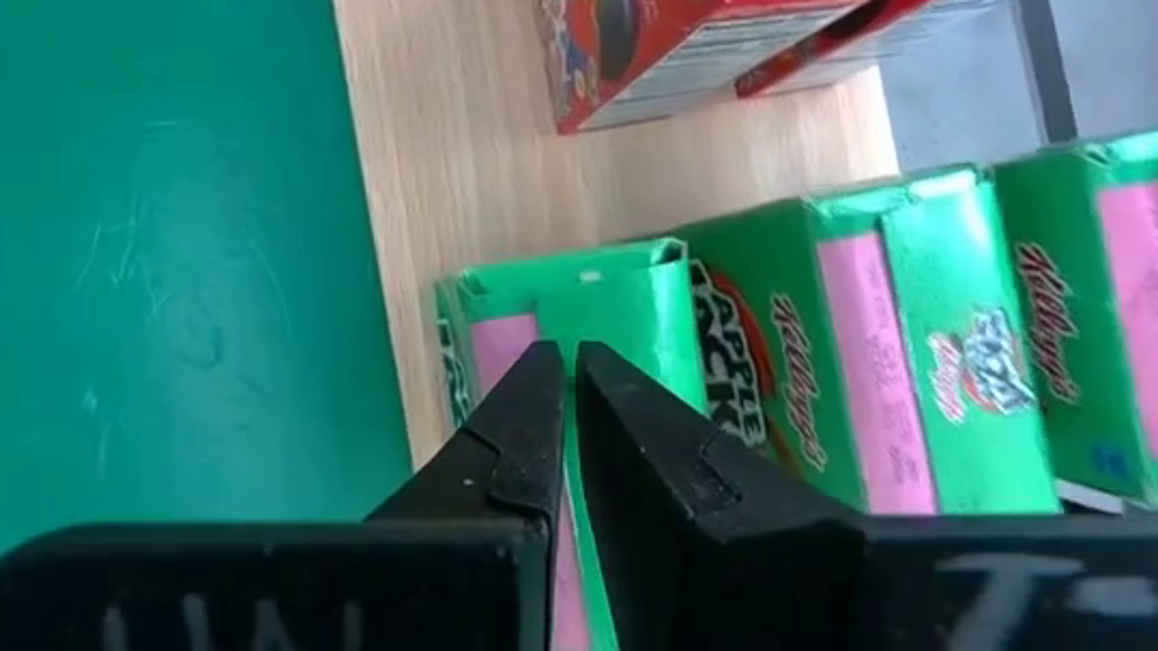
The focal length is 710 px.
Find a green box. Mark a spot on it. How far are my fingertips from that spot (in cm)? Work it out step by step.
Where the fingertips would meet: at (581, 383), depth ≈ 10.9 cm
Green box: at (1105, 198), depth ≈ 13.7 cm
Forward = object depth - fingertip depth = 13.7 - 10.9 = 2.8 cm
Right of the fingertips ≈ 10.6 cm
Down from the fingertips ≈ -3.1 cm
Distance = √(forward² + right² + down²) = √(2.8² + 10.6² + (-3.1)²) = 11.4 cm
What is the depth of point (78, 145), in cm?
25.4
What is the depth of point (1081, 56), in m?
1.283
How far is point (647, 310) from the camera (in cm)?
11.7
